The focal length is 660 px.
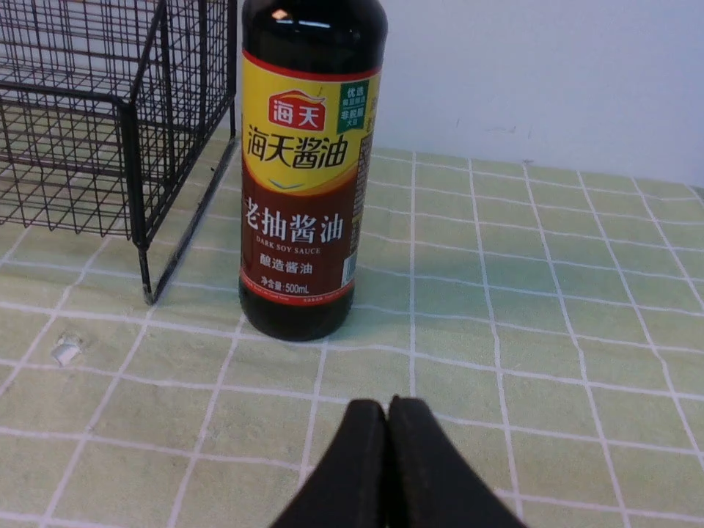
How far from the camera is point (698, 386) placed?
1.213ft

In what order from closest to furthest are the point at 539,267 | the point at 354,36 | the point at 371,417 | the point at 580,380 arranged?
the point at 371,417 < the point at 354,36 < the point at 580,380 < the point at 539,267

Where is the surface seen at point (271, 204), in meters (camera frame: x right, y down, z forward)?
(-0.035, -0.026, 0.290)

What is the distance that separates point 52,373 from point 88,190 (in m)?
0.17

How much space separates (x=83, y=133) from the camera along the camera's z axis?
0.51 metres

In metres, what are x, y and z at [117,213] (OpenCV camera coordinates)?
(-0.147, -0.032, 0.418)

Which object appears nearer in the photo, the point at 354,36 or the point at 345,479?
the point at 345,479

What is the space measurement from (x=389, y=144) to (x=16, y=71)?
31.9 cm

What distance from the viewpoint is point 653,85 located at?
1.768ft

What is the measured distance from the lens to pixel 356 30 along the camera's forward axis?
24.4cm

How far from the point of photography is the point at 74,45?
544mm

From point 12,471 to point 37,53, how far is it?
40.6 centimetres

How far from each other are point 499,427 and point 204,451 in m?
0.14

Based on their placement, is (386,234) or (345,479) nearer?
(345,479)

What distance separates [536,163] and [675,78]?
4.89 inches

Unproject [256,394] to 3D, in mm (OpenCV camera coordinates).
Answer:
(-45, 61, 313)

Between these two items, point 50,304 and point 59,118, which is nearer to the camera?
point 50,304

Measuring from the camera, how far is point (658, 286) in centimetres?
45.1

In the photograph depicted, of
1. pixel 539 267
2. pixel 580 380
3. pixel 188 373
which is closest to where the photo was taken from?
pixel 188 373

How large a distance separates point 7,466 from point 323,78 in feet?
0.64

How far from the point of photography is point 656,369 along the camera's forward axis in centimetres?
37.6

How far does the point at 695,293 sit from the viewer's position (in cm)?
45.1

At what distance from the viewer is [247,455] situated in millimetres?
283
